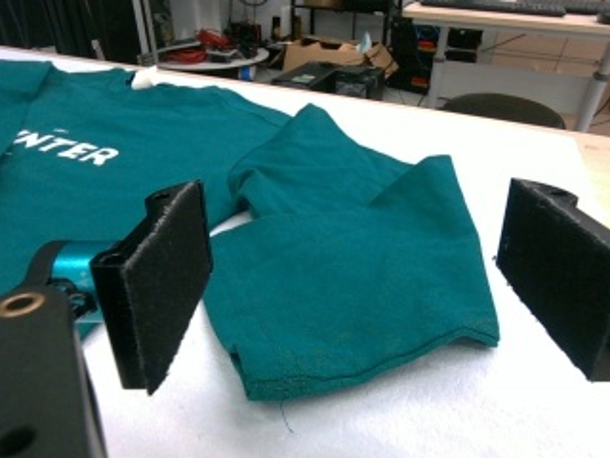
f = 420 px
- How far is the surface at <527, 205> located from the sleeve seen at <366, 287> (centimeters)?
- Around 10.0 cm.
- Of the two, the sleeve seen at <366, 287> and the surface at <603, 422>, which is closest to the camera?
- The surface at <603, 422>.
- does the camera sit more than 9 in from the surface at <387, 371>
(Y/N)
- N.
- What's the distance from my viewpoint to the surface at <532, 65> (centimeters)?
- Around 165.5 cm.
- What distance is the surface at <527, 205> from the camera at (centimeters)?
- Around 9.9 cm.
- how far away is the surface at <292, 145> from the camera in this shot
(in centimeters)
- Around 29.6 cm.
